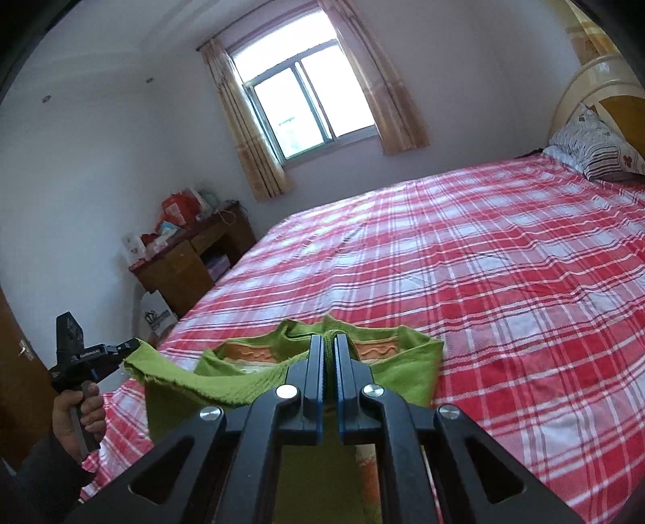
Operator: Locate any garment and estimate the distance from the camera (metres). If something is missing from the image, reply "unknown".
Robot: (407,371), 0.28 meters
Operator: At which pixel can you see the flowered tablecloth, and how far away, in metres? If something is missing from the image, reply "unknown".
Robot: unknown
Operator: Taking depth into account, what's the distance between point (169,350) and the wooden desk @ (190,262)? If something is missing from the image, reply "unknown".
Robot: 1.39 meters
